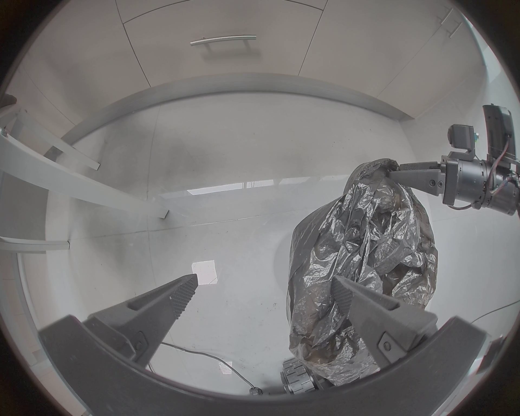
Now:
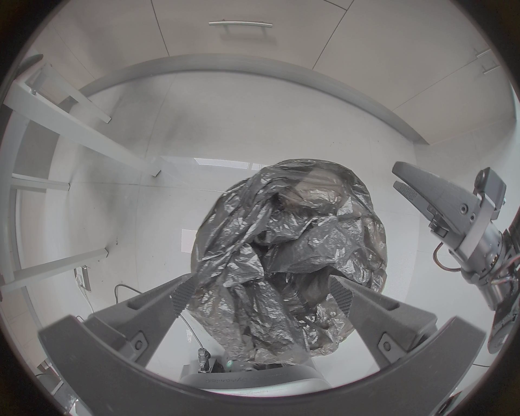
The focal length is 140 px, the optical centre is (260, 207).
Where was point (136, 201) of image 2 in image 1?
[148, 250]
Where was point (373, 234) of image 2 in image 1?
[418, 219]
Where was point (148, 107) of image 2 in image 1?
[138, 145]
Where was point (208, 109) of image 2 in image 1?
[203, 136]
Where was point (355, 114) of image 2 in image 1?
[342, 109]
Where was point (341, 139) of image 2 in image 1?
[339, 137]
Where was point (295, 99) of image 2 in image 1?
[286, 108]
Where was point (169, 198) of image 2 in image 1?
[185, 239]
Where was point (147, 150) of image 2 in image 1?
[148, 191]
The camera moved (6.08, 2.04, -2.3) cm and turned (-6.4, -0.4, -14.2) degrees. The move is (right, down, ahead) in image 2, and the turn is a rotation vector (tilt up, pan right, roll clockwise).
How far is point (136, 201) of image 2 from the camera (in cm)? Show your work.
Match in image 1: (148, 250)
Lens distortion: too large to triangulate
Estimated depth ~ 32.9 cm
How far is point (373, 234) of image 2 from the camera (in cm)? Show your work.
Match in image 1: (418, 219)
Lens distortion: too large to triangulate
Estimated depth ~ 14.9 cm
